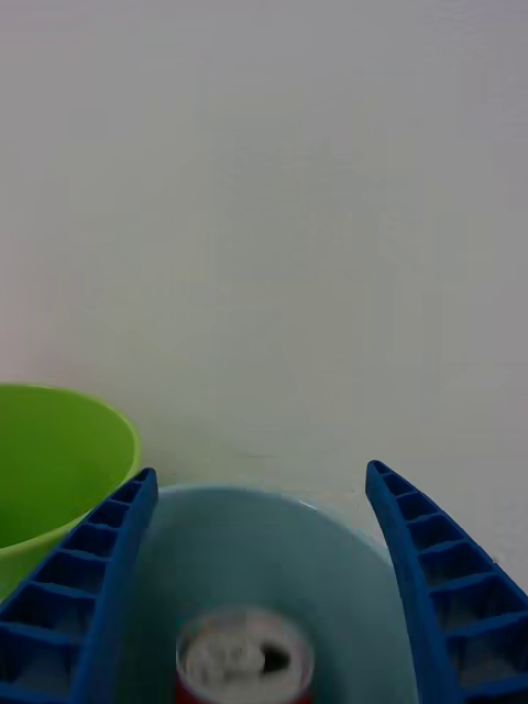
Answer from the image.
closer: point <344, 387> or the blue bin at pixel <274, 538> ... blue bin at pixel <274, 538>
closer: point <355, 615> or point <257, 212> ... point <355, 615>
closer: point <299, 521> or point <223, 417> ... point <299, 521>
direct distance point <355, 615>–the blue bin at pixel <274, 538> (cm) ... 5.7
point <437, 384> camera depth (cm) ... 31.5
